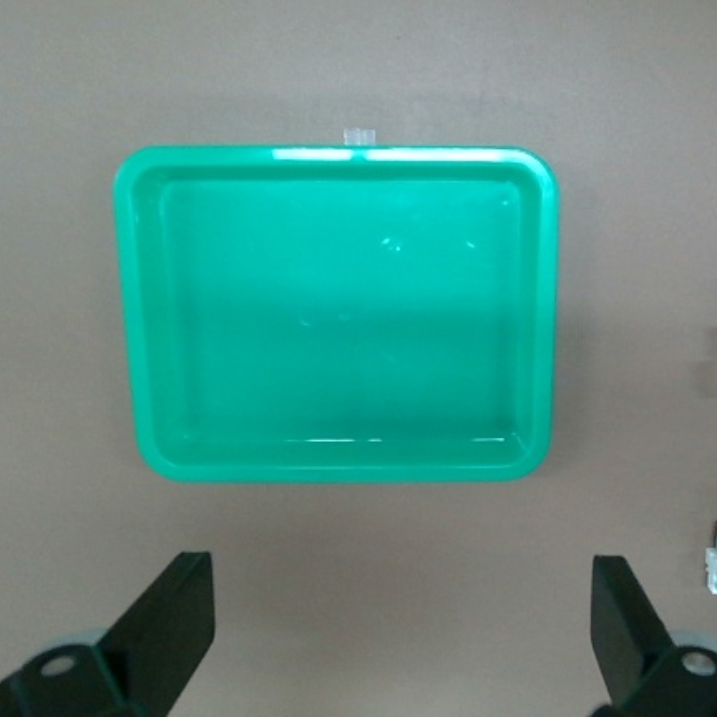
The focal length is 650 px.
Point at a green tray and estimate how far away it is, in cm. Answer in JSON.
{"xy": [342, 306], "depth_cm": 52.5}
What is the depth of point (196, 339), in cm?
52.9
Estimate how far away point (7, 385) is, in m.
0.533
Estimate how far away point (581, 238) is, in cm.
51.8
